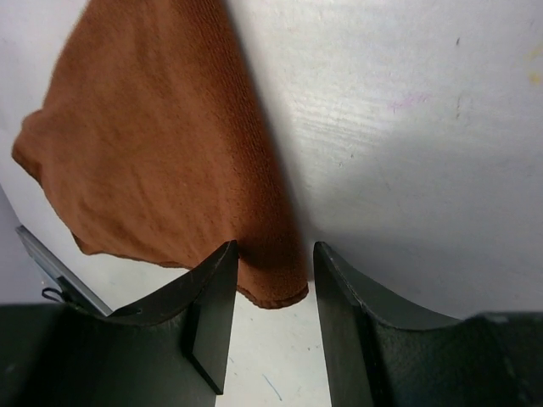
Input: Estimate the true distance between the point at (313, 311) and the point at (474, 90).
Options: 13 cm | 8 cm
Output: 13 cm
Input: How far into the scene is the point at (243, 51), counting from the camera?
Options: 7 cm | 13 cm
Output: 13 cm
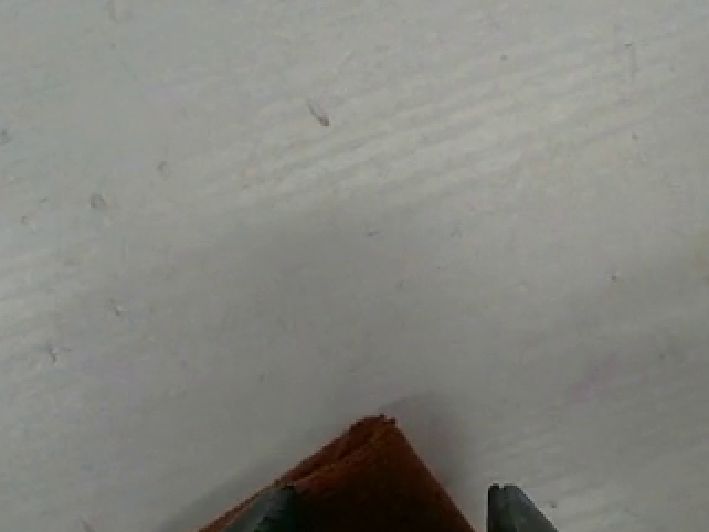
Input: Estimate the true distance between the point at (612, 488) and the point at (184, 182).
Options: 53 cm | 10 cm | 31 cm | 18 cm
Output: 10 cm
Input: How far into the scene is the point at (102, 354), counting from the camera?
Options: 17 cm | 35 cm | 24 cm
Output: 17 cm
